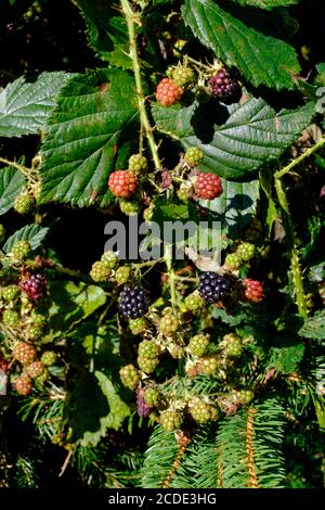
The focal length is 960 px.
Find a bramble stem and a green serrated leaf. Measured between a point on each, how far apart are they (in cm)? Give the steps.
Bramble stem: at (293, 250), depth ~ 62.3 cm
Green serrated leaf: at (235, 134), depth ~ 61.8 cm
Difference in the image plane ~ 8.4 cm
Depth difference = 62.3 - 61.8 = 0.5 cm
Distance = sqrt(difference in the image plane**2 + depth difference**2) = sqrt(8.4**2 + 0.5**2) = 8.4 cm
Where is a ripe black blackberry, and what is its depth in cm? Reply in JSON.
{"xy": [133, 302], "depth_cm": 56.5}
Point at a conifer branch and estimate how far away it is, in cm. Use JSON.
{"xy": [250, 448], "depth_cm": 57.6}
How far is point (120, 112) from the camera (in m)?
0.615
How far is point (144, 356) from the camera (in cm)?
56.4
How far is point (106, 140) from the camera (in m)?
0.617
